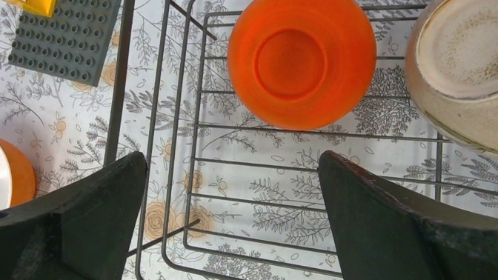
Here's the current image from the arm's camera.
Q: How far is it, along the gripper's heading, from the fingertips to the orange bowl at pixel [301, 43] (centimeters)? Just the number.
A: 8
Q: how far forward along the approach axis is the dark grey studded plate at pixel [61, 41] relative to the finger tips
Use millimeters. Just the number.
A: 210
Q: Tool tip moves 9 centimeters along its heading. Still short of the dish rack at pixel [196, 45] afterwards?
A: Yes.
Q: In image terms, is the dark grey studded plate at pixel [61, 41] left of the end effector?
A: Yes.
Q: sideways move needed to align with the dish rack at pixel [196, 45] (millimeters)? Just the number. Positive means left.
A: 36
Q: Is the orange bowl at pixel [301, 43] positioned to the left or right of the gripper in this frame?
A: right
